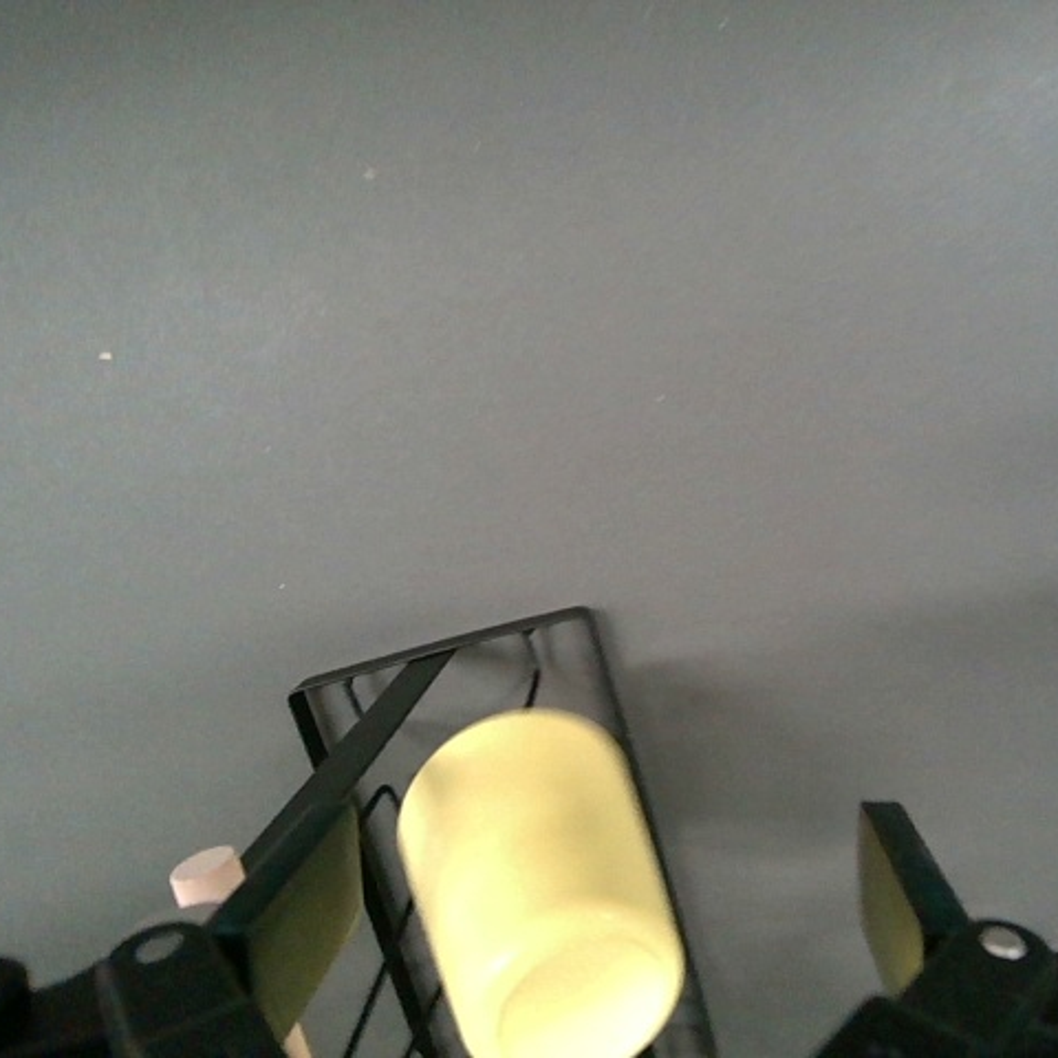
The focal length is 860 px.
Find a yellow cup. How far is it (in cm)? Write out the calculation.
Location: (521, 827)
Edges: (426, 930), (655, 856)
Span in the image = sqrt((655 - 426)**2 + (930 - 856)**2) = 241 px
Real span ~ 6.6 cm
Distance from the camera = focal length * real span / span in the image = 860 * 6.6 / 241 = 23.6 cm
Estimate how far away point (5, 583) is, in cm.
35.4
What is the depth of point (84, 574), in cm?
35.2
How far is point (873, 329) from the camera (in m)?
0.32
